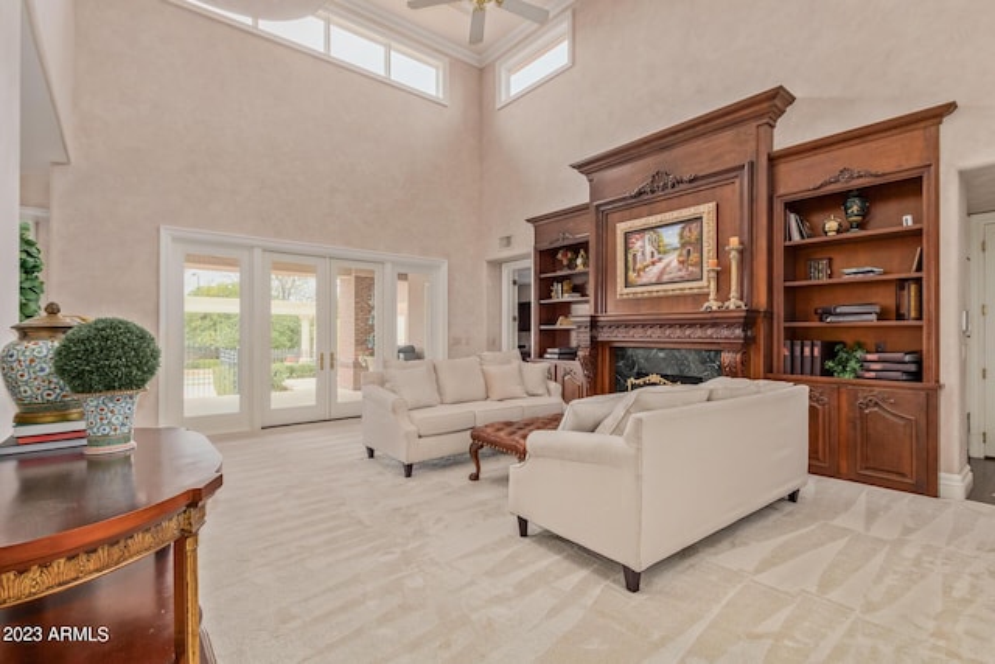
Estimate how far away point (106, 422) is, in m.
1.27
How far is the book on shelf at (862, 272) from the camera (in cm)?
376.4
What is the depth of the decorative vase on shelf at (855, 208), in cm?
385.9
